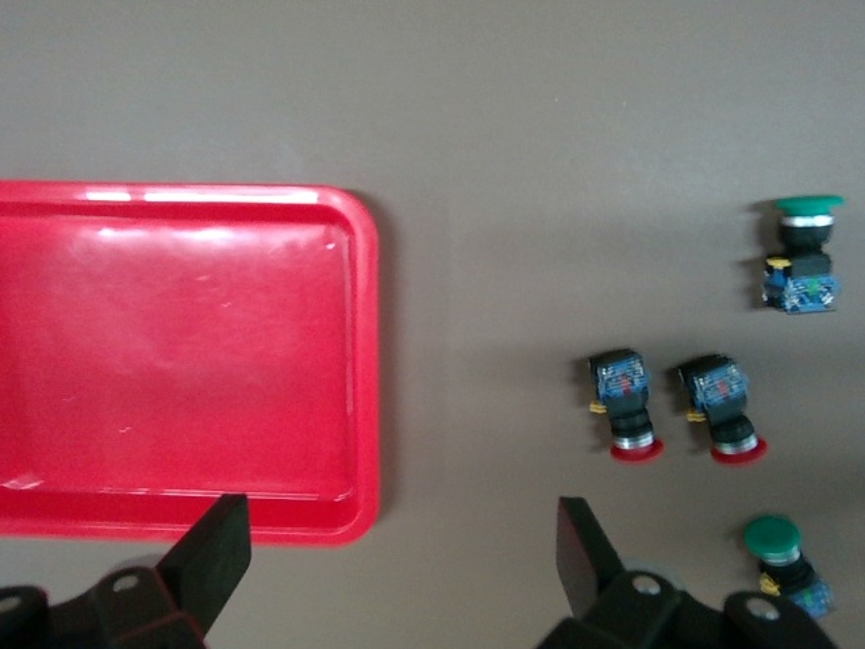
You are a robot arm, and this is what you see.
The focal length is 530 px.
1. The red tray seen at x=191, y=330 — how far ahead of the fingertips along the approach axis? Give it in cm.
23.2
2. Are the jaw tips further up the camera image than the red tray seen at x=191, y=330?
no
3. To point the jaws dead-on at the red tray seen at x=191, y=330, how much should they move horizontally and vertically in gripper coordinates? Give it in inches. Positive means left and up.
+6.9, +1.6
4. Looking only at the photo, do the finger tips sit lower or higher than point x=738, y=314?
lower
